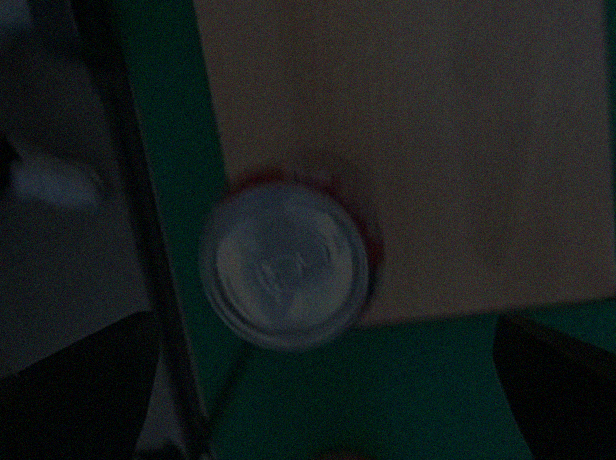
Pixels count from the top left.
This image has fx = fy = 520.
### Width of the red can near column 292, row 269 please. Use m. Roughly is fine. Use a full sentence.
The true width of the red can near column 292, row 269 is 0.06 m.

